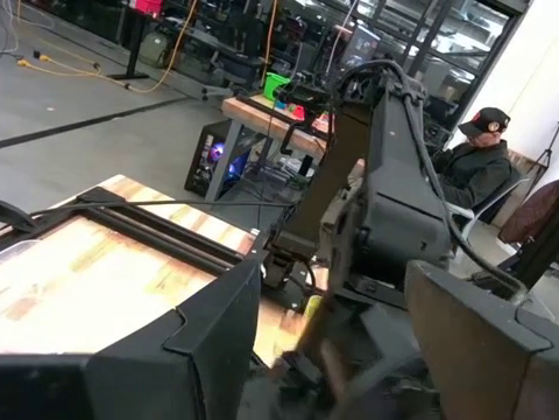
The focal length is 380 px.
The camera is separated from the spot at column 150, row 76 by 4.49 metres.
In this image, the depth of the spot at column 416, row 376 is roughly 0.18 metres.
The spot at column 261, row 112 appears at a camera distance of 1.87 metres.
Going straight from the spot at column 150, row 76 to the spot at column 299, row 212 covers 4.47 metres.
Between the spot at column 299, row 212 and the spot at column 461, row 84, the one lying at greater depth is the spot at column 461, row 84.
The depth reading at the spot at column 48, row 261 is 0.57 metres.
